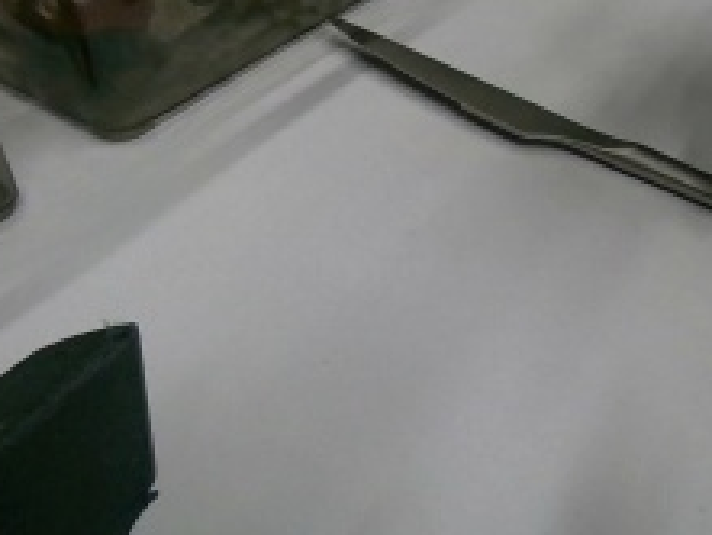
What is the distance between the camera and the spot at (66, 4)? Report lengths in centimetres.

19.5cm

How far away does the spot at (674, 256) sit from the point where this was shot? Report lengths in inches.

7.8in

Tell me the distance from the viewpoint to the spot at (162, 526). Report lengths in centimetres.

13.9cm

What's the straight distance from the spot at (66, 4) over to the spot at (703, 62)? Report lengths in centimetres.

23.9cm

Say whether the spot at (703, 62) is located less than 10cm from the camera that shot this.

no

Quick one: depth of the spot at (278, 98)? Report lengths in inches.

9.7in

